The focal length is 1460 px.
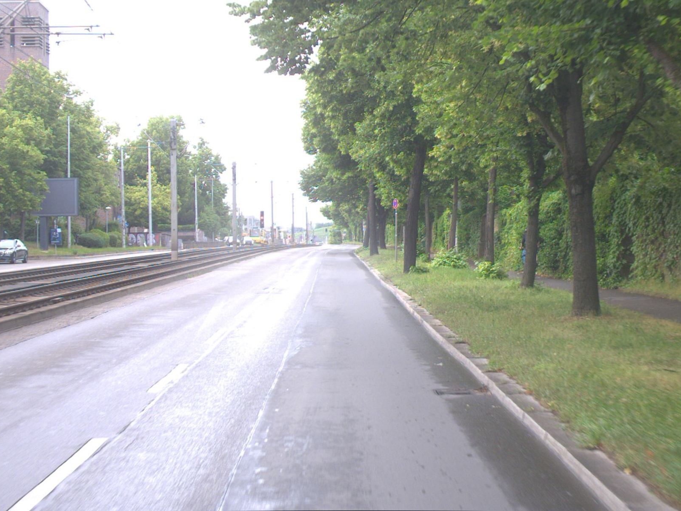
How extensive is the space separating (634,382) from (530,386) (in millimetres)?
993

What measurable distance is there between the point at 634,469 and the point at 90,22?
25.4 meters

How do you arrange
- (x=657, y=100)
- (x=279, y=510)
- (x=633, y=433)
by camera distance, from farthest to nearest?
(x=657, y=100)
(x=633, y=433)
(x=279, y=510)

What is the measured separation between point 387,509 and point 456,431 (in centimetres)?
304

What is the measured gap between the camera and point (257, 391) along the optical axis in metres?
13.6

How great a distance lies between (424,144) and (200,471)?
34994 millimetres

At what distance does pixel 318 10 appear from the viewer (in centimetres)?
2171

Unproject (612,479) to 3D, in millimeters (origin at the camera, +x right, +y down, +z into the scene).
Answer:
(1578, 1290, 8449)

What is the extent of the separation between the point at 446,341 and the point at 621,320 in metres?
2.69

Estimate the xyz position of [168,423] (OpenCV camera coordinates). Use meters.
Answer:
(-1.33, 1.29, 11.29)

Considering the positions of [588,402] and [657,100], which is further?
[657,100]

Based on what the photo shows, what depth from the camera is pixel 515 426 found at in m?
11.0

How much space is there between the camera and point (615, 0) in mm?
14752

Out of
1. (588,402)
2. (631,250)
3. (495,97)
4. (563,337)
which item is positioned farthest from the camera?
(631,250)

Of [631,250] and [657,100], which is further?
[631,250]

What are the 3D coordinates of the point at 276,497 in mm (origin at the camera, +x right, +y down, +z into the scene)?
(-367, 1391, 8447)

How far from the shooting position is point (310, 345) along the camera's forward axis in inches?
766

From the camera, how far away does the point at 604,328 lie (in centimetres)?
1960

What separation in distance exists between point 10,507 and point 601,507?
325cm

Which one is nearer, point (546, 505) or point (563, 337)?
point (546, 505)

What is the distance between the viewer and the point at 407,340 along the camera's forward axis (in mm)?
20147

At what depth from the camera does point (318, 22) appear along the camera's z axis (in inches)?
946

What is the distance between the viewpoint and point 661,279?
3339 centimetres
